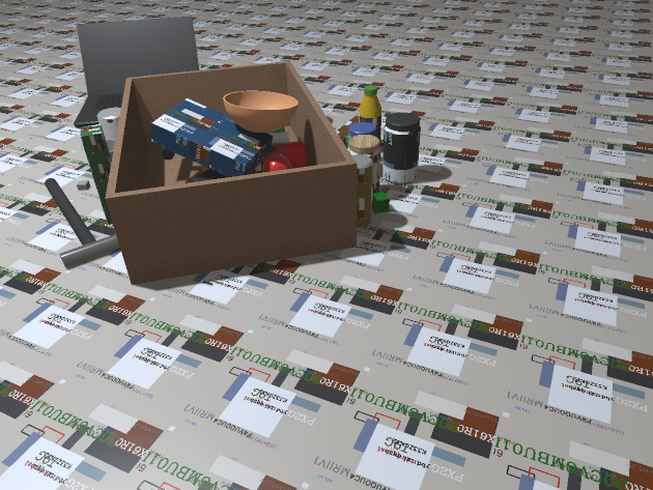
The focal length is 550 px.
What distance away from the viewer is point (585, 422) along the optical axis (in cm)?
68.0

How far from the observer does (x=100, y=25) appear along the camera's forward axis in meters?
1.667

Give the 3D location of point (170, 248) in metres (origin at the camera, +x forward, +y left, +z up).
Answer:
(0.910, 0.260, -0.005)

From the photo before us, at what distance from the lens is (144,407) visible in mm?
719

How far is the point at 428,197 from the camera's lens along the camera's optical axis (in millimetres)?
1142

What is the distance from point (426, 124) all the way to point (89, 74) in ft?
3.412

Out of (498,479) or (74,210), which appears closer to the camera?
(498,479)

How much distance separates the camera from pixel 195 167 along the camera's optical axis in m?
1.282

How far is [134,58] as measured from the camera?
5.551 ft

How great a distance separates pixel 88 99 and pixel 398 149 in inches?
40.86

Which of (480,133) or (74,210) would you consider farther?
(480,133)

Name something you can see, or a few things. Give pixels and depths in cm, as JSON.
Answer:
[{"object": "hammer", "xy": [80, 230], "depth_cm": 103.2}, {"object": "box", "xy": [210, 139], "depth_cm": 110.6}, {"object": "block", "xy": [380, 203], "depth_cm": 108.3}, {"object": "jar", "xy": [401, 147], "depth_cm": 113.7}]

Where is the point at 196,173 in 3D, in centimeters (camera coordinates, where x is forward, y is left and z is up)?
(125.6, 29.9, 16.4)

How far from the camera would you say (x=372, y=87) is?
4.091ft

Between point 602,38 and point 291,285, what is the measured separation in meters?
1.808

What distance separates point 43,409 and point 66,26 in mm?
2299

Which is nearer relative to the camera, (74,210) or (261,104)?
(74,210)

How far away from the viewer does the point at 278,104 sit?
47.55 inches
